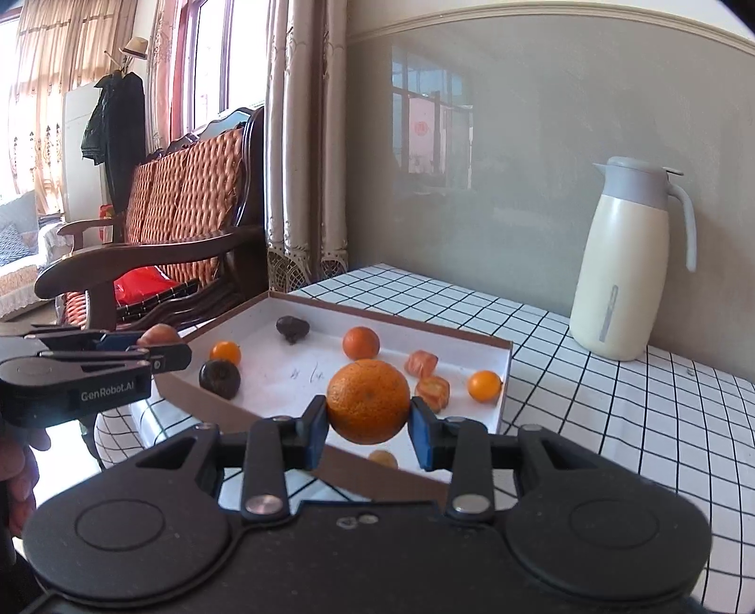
To tow the orange near (368, 393) over to the cream thermos jug near (622, 276), which way should the robot drag it, right or left?
Answer: Right
Between the orange near (368, 393) and the cream thermos jug near (622, 276), which would max() with key set to pixel x return, the cream thermos jug near (622, 276) or the orange near (368, 393)?
Answer: The cream thermos jug
If the true camera distance of the orange near (368, 393) were mistakenly recorded as the distance of the cream thermos jug near (622, 276), would the recorded value for the cream thermos jug near (622, 276) be too high or too low?
Answer: Too low
